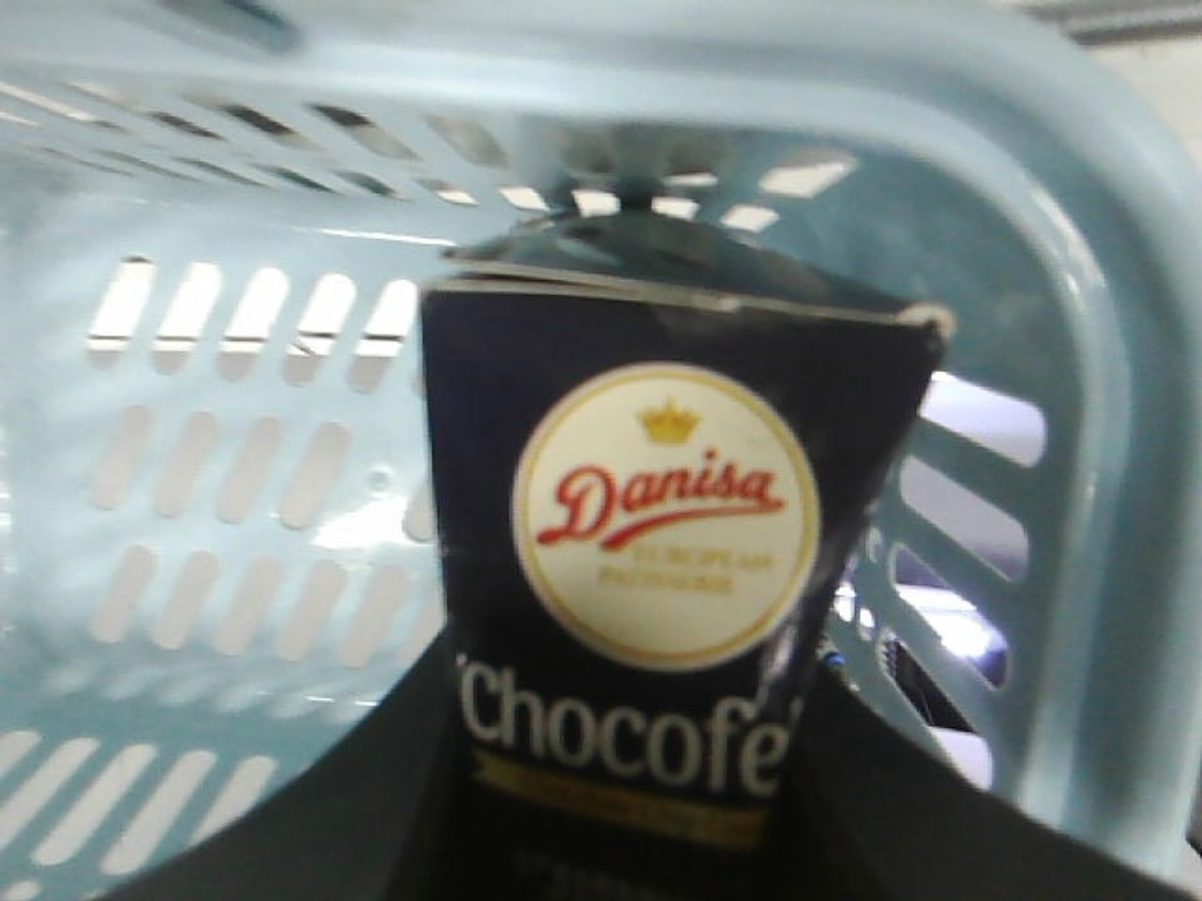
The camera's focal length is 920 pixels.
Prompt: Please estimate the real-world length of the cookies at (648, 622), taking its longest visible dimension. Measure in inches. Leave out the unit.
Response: 2.3

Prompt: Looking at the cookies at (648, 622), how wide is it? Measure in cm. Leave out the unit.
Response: 3.3

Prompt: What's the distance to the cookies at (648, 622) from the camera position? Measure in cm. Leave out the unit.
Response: 7.1

